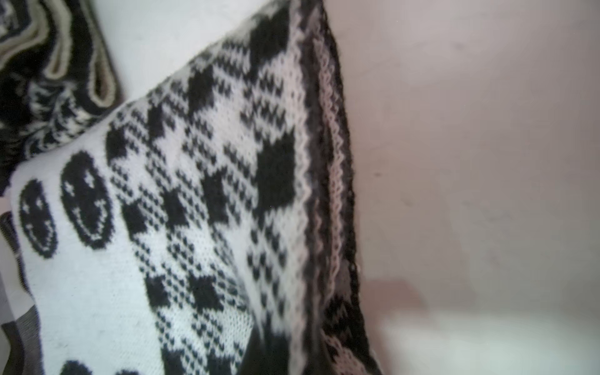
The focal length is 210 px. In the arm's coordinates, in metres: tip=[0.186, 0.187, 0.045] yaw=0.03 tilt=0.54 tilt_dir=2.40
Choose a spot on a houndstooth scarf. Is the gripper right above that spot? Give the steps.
Houndstooth scarf: at (184, 219)
Where the gripper would land: (317, 267)
Gap right in the image ≈ -0.050 m
Gap up in the image ≈ 0.036 m
Image right, in the arm's axes = (cos(yaw), sin(yaw)) = (cos(0.03), sin(0.03)) = (1.000, 0.030)
Image up, in the arm's axes = (-sin(yaw), cos(yaw)) = (-0.030, 1.000)
Move = gap right × image right + gap up × image up = -0.050 × (1.000, 0.030) + 0.036 × (-0.030, 1.000) = (-0.051, 0.034) m
Goal = tip + move = (0.186, 0.187) + (-0.051, 0.034) = (0.135, 0.221) m
Distance to move = √((-0.051)² + 0.034²) = 0.061 m
Lined up (within 0.02 m)? 0.061 ≥ 0.02, so no
